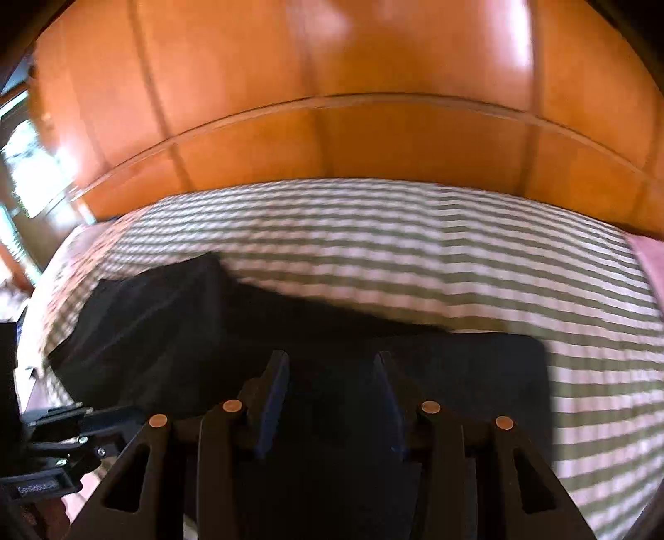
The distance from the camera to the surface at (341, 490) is 0.118m.
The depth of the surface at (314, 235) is 0.325m.
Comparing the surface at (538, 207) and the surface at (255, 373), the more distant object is the surface at (538, 207).
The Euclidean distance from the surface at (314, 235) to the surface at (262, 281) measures 0.092m.
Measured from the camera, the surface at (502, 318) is 0.200m away.
